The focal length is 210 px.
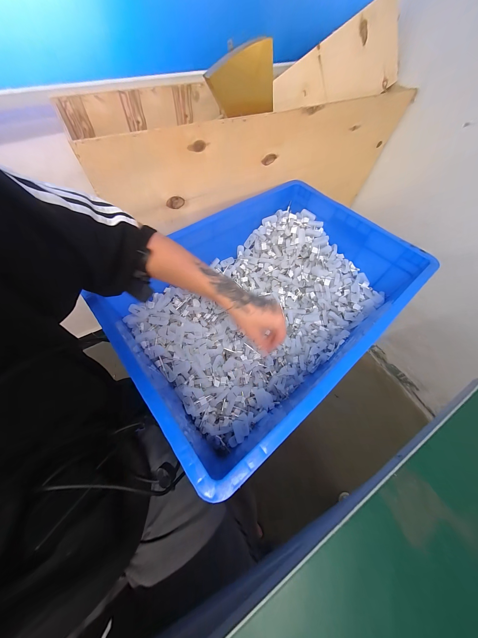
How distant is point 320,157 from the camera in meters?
0.541

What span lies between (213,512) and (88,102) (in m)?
0.754

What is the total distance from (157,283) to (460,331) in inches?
40.51

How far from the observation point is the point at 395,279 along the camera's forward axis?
1.623ft

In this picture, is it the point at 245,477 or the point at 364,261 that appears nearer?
the point at 245,477

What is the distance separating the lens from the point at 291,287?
1.991 feet

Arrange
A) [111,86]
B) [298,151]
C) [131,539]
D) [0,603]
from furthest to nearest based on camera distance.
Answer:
[298,151], [111,86], [131,539], [0,603]

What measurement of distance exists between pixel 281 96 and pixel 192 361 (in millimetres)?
692

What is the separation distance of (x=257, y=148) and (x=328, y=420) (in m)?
1.140

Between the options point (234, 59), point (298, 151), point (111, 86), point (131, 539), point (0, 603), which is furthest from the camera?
point (298, 151)

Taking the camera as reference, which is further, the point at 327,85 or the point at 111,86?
the point at 327,85

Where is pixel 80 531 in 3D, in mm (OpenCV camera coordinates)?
(-193, 260, 251)

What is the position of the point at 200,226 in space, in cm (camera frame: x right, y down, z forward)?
(-8.5, -20.4, 45.3)

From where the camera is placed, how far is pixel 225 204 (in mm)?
509

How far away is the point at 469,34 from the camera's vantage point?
20.88 inches

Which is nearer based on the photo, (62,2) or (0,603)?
(0,603)

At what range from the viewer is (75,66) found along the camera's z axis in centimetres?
45.1

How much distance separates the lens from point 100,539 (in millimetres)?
261

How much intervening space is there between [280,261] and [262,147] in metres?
0.265

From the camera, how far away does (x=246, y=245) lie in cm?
60.1

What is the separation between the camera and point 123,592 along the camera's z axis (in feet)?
0.951

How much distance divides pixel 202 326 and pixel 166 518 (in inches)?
13.93

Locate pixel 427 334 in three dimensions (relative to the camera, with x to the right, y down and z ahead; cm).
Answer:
(75.6, 6.2, 82.7)
